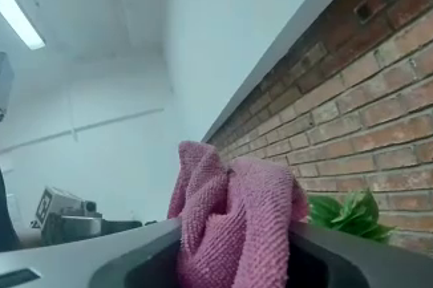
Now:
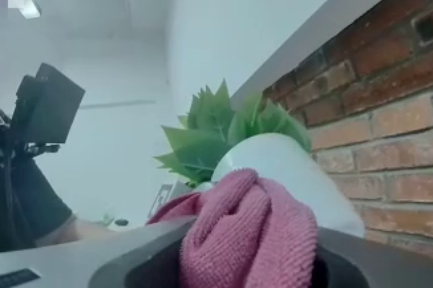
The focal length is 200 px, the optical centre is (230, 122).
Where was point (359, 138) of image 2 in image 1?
[337, 92]
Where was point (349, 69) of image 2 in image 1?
[322, 47]
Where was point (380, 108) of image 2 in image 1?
[345, 68]
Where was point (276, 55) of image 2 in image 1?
[272, 46]
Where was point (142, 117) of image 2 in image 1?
[155, 125]
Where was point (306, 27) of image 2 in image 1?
[288, 25]
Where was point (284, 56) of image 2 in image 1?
[277, 46]
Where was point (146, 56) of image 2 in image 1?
[149, 68]
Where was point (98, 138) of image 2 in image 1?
[117, 151]
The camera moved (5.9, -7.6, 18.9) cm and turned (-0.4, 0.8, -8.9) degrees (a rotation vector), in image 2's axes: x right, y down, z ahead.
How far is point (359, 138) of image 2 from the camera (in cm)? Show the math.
Match in image 1: (337, 92)
Lens distortion: too large to triangulate
Depth by eye: about 36.0 cm
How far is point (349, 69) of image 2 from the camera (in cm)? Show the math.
Match in image 1: (322, 47)
Lens distortion: too large to triangulate
Depth by eye: about 36.3 cm
